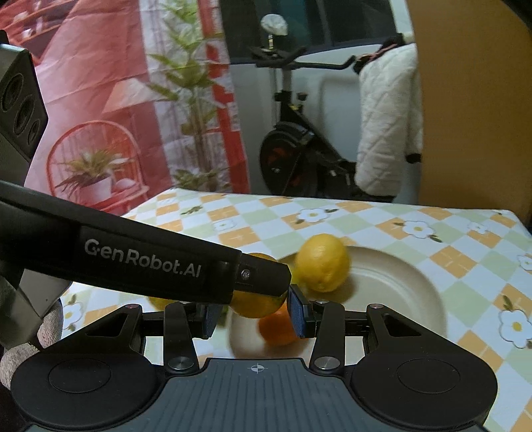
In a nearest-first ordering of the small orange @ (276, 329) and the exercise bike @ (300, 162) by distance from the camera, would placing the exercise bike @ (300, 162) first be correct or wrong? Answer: wrong
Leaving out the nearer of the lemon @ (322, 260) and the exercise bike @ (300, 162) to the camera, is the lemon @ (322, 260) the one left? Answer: no
